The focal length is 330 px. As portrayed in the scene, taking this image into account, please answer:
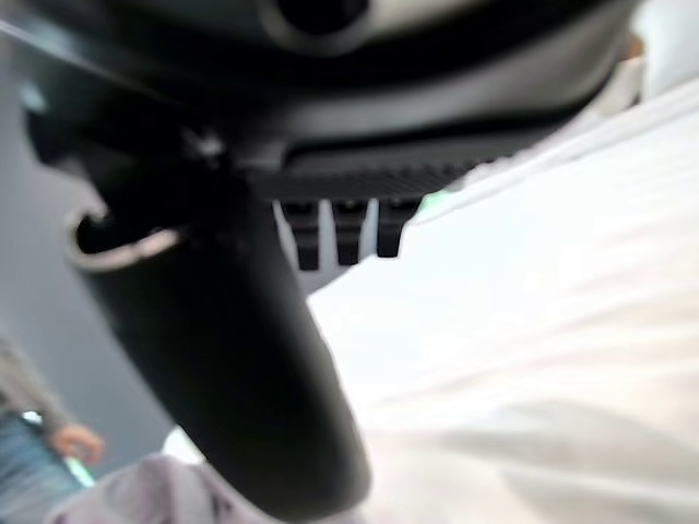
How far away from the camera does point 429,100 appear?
0.166 feet

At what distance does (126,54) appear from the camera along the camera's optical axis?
0.043 metres

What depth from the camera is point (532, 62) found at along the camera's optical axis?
0.047 meters

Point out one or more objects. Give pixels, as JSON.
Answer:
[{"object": "garment", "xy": [142, 490]}]

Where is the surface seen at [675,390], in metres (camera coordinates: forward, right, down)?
(0.183, 0.183, 0.066)

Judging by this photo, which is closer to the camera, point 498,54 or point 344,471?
point 498,54

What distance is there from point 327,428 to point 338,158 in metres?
0.052

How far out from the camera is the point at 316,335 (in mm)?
68

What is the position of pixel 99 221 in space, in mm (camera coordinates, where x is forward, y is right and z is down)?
(54, -41, -9)

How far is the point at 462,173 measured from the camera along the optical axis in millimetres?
66

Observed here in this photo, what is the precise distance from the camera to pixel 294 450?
0.064 metres

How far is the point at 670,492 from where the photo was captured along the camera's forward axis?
0.151m

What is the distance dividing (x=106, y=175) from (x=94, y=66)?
0.050 feet

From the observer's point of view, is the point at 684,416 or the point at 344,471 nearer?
the point at 344,471

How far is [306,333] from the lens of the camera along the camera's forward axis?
65mm

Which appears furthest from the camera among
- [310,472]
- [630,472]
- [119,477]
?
[119,477]

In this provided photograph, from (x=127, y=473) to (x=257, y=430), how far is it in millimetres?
257

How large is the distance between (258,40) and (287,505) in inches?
3.25
